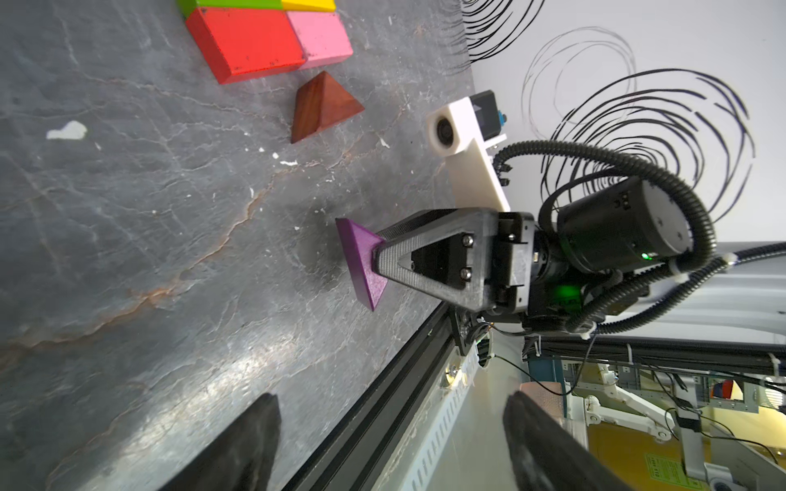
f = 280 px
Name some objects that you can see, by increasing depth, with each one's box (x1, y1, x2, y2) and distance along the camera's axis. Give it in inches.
1. red block: [186, 7, 305, 84], 5.8 in
2. brown wooden triangular block: [291, 71, 364, 143], 6.9 in
3. pink block: [286, 11, 353, 70], 7.9 in

